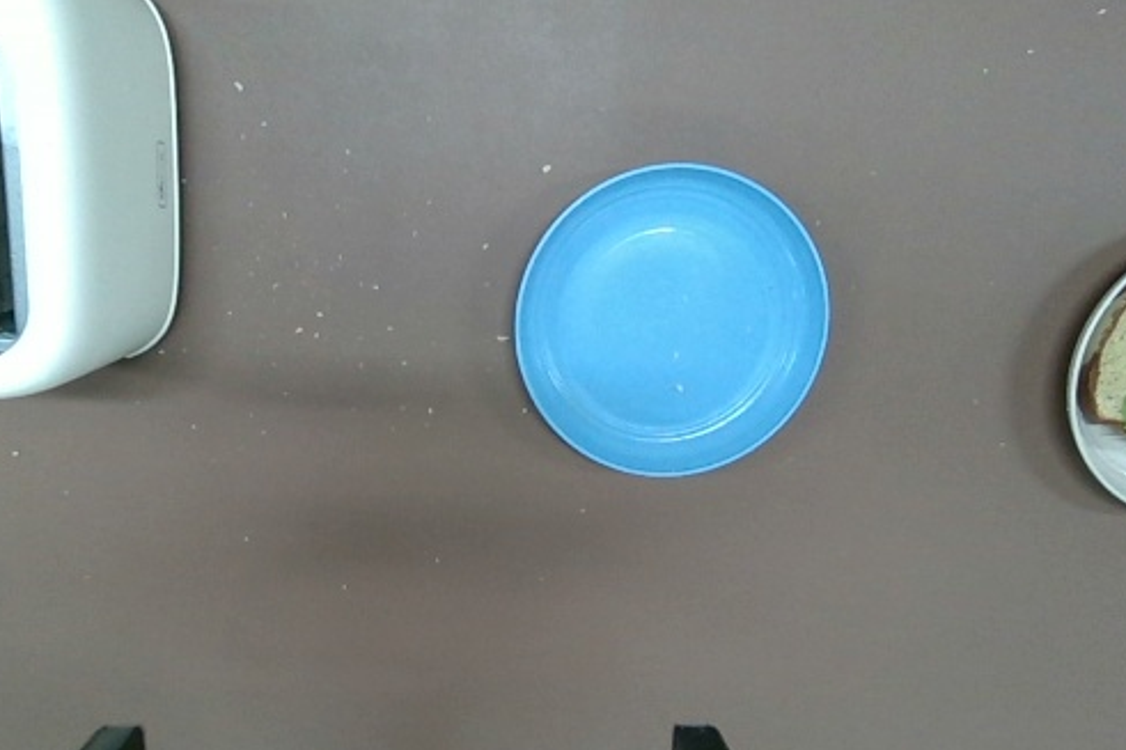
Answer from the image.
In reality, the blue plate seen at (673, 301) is 0.20 m wide.
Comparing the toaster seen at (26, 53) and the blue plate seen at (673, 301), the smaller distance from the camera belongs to the toaster.
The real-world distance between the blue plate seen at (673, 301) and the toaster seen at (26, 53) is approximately 0.38 m.
